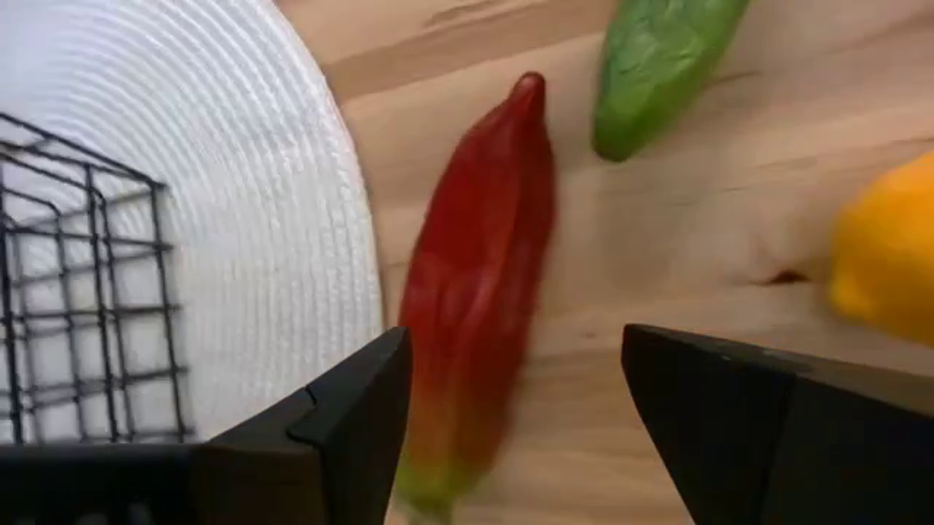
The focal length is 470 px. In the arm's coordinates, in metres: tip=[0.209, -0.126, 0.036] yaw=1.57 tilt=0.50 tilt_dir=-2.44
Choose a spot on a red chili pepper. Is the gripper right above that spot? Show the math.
Red chili pepper: pixel (475, 292)
Where the gripper would land: (560, 318)
Offset right in the image ≈ -0.021 m
Offset up in the image ≈ 0.010 m
Image right, in the arm's axes = (cos(yaw), sin(yaw)) = (cos(1.57), sin(1.57)) = (0.001, 1.000)
Image up, in the arm's axes = (-sin(yaw), cos(yaw)) = (-1.000, 0.001)
Move = offset right × image right + offset up × image up = -0.021 × (0.001, 1.000) + 0.010 × (-1.000, 0.001) = (-0.010, -0.021) m
Goal = tip + move = (0.209, -0.126) + (-0.010, -0.021) = (0.199, -0.147) m
Distance to move = √((-0.010)² + (-0.021)²) = 0.023 m
Lined up (within 0.02 m)? 0.023 ≥ 0.02, so no
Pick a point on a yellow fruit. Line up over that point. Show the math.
Yellow fruit: pixel (890, 250)
Where the gripper would land: (560, 318)
Offset right in the image ≈ 0.080 m
Offset up in the image ≈ 0.021 m
Image right, in the arm's axes = (cos(yaw), sin(yaw)) = (cos(1.57), sin(1.57)) = (0.001, 1.000)
Image up, in the arm's axes = (-sin(yaw), cos(yaw)) = (-1.000, 0.001)
Move = offset right × image right + offset up × image up = 0.080 × (0.001, 1.000) + 0.021 × (-1.000, 0.001) = (-0.021, 0.080) m
Goal = tip + move = (0.209, -0.126) + (-0.021, 0.080) = (0.188, -0.046) m
Distance to move = √((-0.021)² + 0.080²) = 0.083 m
Lined up before the move (within 0.02 m)? 0.083 ≥ 0.02, so no
